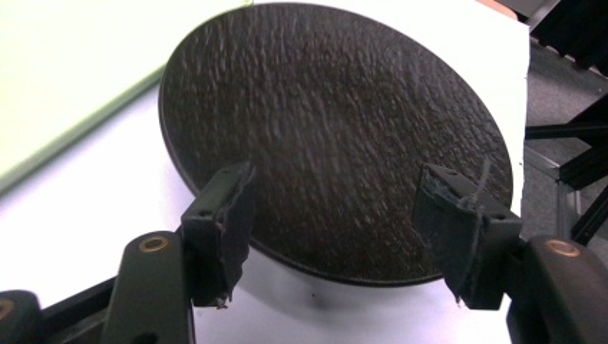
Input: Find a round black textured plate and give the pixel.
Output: (330, 108)
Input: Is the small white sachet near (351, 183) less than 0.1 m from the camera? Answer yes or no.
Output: small white sachet not visible
